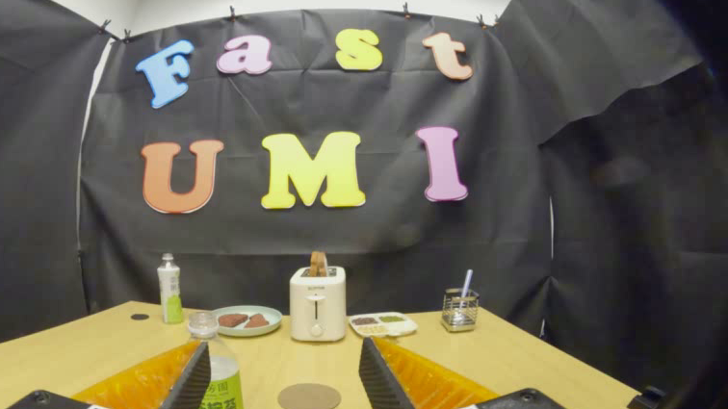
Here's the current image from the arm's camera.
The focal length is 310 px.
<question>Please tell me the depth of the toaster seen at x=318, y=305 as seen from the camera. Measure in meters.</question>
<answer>about 0.615 m</answer>
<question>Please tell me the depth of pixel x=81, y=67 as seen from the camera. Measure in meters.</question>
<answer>about 0.677 m</answer>
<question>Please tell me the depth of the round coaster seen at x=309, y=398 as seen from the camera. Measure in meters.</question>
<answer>about 0.355 m</answer>
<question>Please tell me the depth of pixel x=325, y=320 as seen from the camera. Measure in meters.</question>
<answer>about 0.613 m</answer>
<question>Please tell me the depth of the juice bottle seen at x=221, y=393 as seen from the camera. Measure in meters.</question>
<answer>about 0.209 m</answer>
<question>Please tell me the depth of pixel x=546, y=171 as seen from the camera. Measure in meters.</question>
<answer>about 1.078 m</answer>
